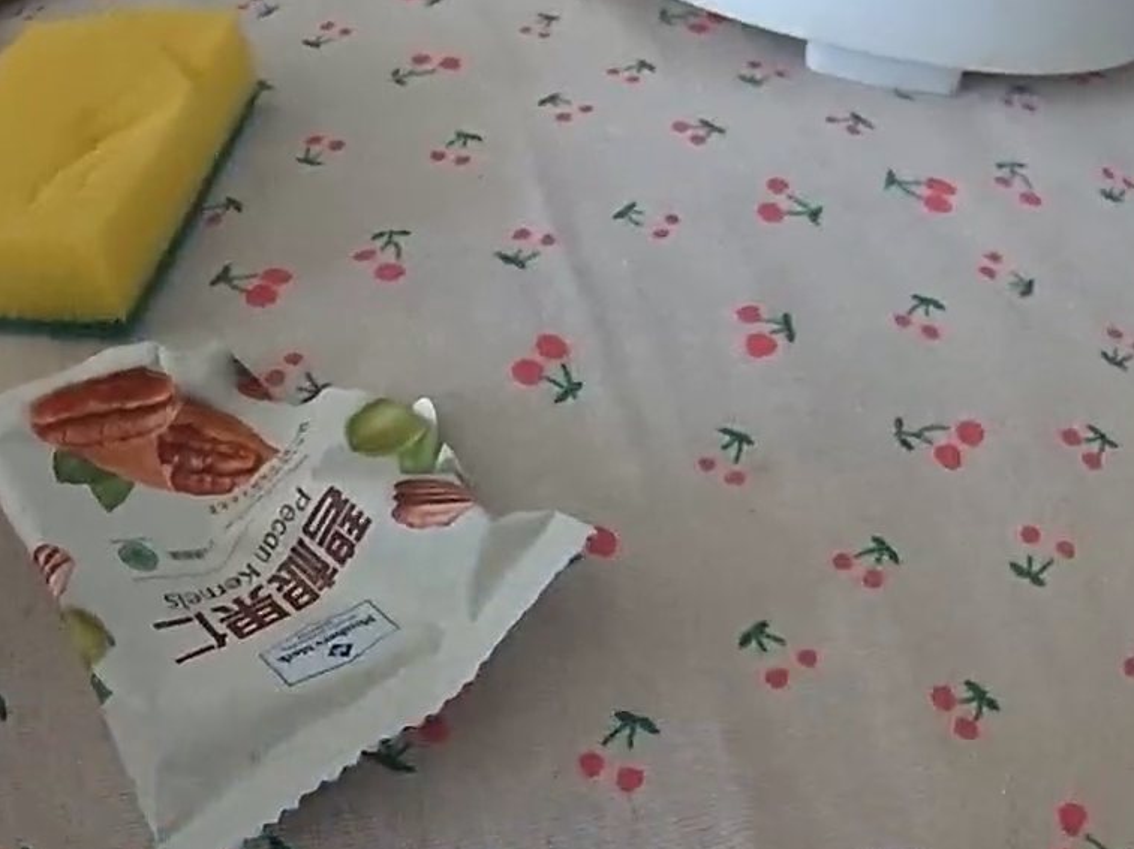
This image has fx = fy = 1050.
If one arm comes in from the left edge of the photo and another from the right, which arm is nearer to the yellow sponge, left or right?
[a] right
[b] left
b
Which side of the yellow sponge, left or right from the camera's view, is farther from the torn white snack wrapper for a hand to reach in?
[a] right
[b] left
b
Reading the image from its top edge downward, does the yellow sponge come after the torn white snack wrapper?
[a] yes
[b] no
b
